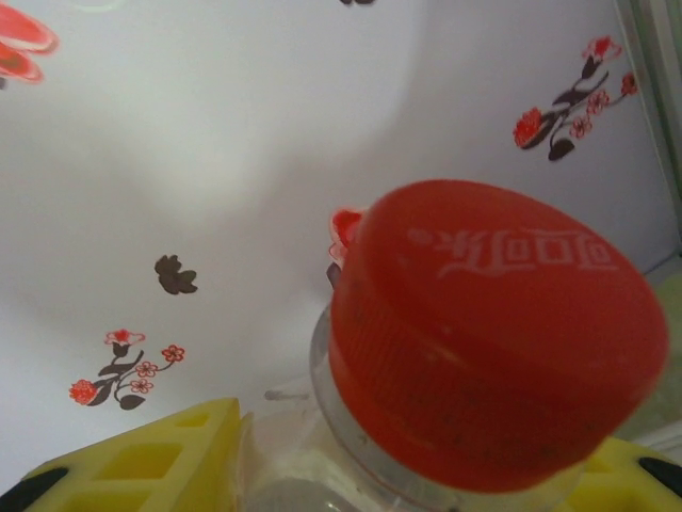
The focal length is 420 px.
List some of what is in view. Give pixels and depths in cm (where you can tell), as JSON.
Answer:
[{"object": "clear bottle", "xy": [282, 464]}, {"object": "pale wall", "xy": [213, 139], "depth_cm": 31.0}]

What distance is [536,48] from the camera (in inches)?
12.59

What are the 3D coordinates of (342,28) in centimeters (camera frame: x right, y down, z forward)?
(-0.1, -16.0, 28.9)

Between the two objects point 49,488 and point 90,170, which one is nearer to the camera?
point 49,488

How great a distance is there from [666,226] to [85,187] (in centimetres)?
54.9

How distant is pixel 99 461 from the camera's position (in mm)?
64

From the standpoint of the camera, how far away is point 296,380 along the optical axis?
1.450 feet

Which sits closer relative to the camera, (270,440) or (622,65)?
(270,440)

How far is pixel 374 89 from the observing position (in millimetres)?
313

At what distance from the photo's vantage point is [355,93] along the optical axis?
0.313m

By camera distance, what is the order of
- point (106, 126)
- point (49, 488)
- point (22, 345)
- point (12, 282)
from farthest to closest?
point (22, 345)
point (12, 282)
point (106, 126)
point (49, 488)

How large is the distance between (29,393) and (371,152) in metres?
0.392

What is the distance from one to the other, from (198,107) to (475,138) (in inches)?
8.70

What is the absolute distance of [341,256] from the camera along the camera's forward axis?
37.9 centimetres

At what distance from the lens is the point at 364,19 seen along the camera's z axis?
28.9 centimetres

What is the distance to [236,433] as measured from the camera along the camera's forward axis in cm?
7.7

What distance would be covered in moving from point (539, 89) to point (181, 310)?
362 millimetres

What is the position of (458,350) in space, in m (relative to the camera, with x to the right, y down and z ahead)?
(0.015, 0.012, 0.054)
